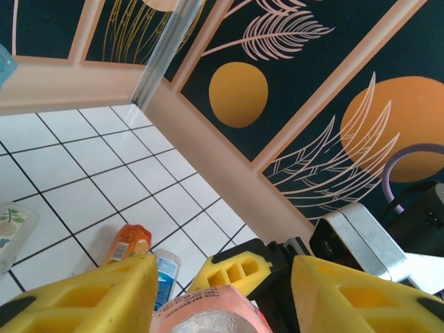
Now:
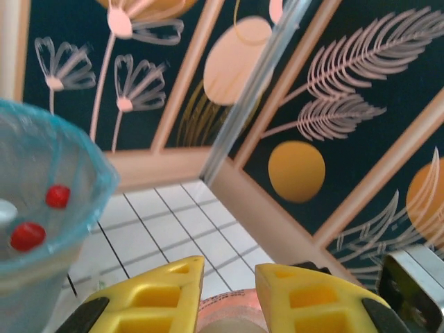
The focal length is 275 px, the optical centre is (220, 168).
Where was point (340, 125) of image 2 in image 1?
[287, 44]
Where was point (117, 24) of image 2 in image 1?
out of view
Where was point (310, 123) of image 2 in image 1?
[256, 40]
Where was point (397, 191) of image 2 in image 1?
[334, 116]
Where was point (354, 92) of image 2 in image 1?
[304, 6]
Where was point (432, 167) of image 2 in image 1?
[368, 92]
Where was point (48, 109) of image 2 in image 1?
out of view
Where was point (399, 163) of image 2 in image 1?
[339, 87]
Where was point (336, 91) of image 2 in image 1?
[287, 4]
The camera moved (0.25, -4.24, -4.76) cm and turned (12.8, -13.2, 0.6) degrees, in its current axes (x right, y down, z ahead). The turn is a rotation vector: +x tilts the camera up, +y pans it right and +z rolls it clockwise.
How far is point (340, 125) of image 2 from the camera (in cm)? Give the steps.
In image 1: (287, 44)
Lens distortion: small
With the camera's turn undone = (287, 44) rotated by (-12.8, 13.2, -0.6) degrees = (351, 104)
Disparity in y = 104 - 125 = -21 px
Pixels from centre = 104 - 168 = -64 px
Depth = (focal length * move down - pixels from centre * move ahead) / disparity = (275 * (-4.24) - (-64) * (-4.76)) / (-21) = (-1166 - 304.64) / (-21) = -1470.64 / (-21) = 70.0 cm
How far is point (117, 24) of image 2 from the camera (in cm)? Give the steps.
In image 1: out of view, so can't triangulate
Estimated depth ~ 49.3 cm
